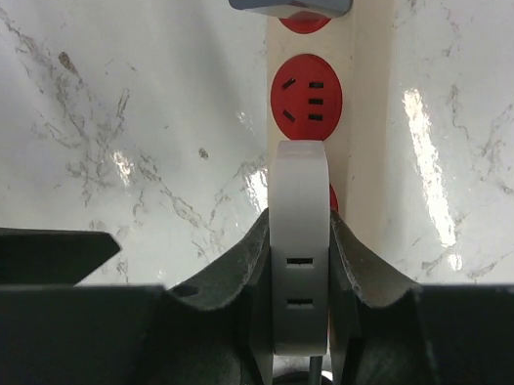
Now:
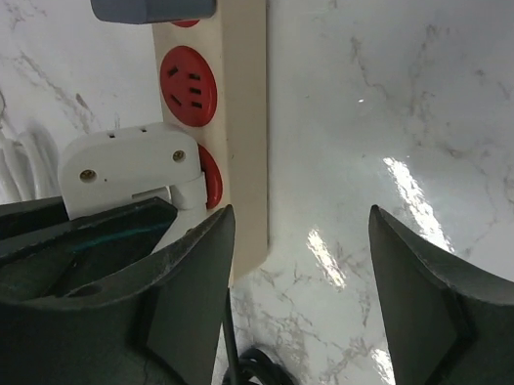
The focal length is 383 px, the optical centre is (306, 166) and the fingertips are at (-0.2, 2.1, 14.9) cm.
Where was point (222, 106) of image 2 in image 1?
[348, 116]
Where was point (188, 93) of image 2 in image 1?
[306, 105]
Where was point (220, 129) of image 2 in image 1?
[342, 144]
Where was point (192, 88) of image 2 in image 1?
[313, 99]
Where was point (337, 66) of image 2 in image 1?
[432, 104]
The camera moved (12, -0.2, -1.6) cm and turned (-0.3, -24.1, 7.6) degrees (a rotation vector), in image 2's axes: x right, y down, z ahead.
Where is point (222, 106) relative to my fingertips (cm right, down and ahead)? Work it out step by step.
Match in image 1: (348, 116)
Lens distortion: small
Corrected for the turn = (348, 116) rotated by (0.3, 24.1, -7.6) degrees = (521, 89)
Disparity in x = 521 − 222 = 299 px
Pixels from centre = 521 − 306 = 215 px
Depth = (focal length × move right − pixels from centre × move ahead) / disparity = (383 × 12 − 215 × (-1.6)) / 299 = (4596 − (-344)) / 299 = 4940 / 299 = 16.5 cm
Right of the camera = (x − centre x) × depth / focal length = (222 − 306) × 16.5 / 383 = -3.6 cm
Down from the camera = (y − centre y) × depth / focal length = (106 − 166) × 16.5 / 383 = -2.6 cm
From the fingertips = (right, down, depth) − fingertips = (-3.6, -2.6, 16.5) − (-0.2, 2.1, 14.9) = (-3.4, -4.7, 1.6) cm
Between the fingers? no
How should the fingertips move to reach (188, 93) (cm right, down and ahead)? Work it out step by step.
Match in image 1: (306, 105)
Lens distortion: small
Corrected for the turn = (306, 105) rotated by (0.3, 24.1, -7.6) degrees = (467, 86)
Disparity in x = 467 − 188 = 279 px
Pixels from centre = 467 − 306 = 161 px
Depth = (focal length × move right − pixels from centre × move ahead) / disparity = (383 × 12 − 161 × (-1.6)) / 279 = (4596 − (-257.6)) / 279 = 4853.6 / 279 = 17.4 cm
Right of the camera = (x − centre x) × depth / focal length = (188 − 306) × 17.4 / 383 = -5.4 cm
Down from the camera = (y − centre y) × depth / focal length = (93 − 166) × 17.4 / 383 = -3.3 cm
From the fingertips = (right, down, depth) − fingertips = (-5.4, -3.3, 17.4) − (-0.2, 2.1, 14.9) = (-5.2, -5.4, 2.5) cm
Between the fingers? no
